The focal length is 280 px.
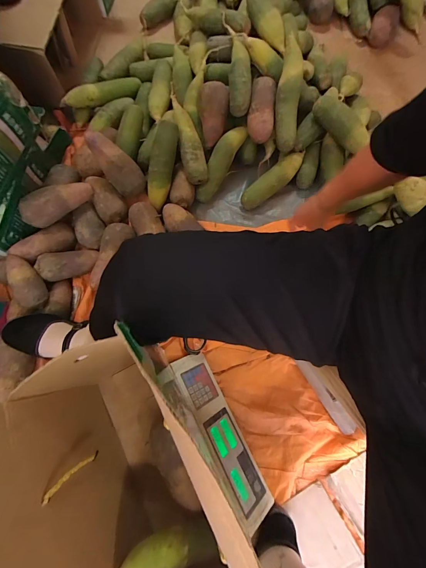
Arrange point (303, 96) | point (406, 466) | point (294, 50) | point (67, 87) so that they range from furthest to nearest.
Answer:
point (67, 87) → point (303, 96) → point (294, 50) → point (406, 466)

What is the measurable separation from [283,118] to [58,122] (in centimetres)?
64.0

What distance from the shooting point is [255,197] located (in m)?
0.72

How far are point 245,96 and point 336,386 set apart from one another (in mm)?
655

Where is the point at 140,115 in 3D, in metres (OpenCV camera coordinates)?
(-0.183, -0.429, 0.716)

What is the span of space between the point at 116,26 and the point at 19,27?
402mm

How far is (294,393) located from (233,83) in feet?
2.38

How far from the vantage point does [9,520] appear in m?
0.25

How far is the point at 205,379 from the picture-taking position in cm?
61.2

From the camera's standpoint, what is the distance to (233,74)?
66.0 centimetres

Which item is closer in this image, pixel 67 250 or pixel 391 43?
pixel 67 250

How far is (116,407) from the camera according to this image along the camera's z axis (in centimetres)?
53.9

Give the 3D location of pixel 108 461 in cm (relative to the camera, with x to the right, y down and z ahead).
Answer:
(-16.2, 27.4, 43.5)

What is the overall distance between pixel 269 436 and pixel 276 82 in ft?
2.69

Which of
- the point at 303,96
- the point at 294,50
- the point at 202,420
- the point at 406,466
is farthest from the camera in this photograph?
the point at 303,96

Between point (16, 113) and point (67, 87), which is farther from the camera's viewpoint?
point (67, 87)

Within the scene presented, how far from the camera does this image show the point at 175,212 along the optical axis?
0.68 meters

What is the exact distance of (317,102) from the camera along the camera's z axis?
66.6 cm

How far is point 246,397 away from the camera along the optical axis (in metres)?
0.62

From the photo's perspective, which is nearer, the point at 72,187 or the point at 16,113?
the point at 16,113

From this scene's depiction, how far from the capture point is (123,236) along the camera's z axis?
2.149 ft

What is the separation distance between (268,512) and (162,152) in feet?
2.59

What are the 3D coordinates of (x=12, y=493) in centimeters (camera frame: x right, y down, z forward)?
(-18.7, 19.5, 26.3)
